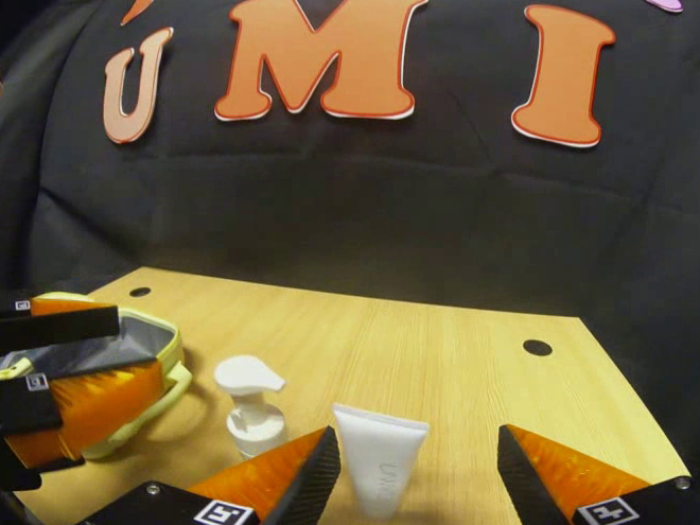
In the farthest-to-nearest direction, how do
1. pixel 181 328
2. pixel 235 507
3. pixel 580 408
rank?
pixel 181 328
pixel 580 408
pixel 235 507

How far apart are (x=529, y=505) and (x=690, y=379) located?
2.230ft

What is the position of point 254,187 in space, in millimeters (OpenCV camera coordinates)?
(-183, -159, 607)

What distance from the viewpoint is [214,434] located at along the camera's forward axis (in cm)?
32.5

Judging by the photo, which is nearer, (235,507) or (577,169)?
(235,507)

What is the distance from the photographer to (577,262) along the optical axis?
0.52 meters

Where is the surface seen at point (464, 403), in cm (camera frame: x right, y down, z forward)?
(13.9, 20.4, 37.9)

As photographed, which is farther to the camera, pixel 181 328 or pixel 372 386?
pixel 181 328

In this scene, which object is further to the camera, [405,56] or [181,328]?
[181,328]

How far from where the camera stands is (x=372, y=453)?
17.1 cm

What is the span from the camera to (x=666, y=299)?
48.1cm

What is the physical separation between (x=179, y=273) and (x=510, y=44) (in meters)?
0.86

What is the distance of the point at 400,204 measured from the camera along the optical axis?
558mm

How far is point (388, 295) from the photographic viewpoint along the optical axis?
0.65 meters

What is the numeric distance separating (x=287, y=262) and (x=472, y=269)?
35.5 cm

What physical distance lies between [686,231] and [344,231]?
0.68m

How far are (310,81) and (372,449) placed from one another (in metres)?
0.57

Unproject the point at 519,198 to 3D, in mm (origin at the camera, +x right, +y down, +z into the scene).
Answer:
(272, -123, 499)

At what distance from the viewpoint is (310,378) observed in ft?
1.44

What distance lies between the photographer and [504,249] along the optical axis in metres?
0.55

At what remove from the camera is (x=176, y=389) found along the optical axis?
1.056ft

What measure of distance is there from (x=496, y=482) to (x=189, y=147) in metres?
0.78

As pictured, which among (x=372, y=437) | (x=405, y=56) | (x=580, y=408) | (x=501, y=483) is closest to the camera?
(x=372, y=437)
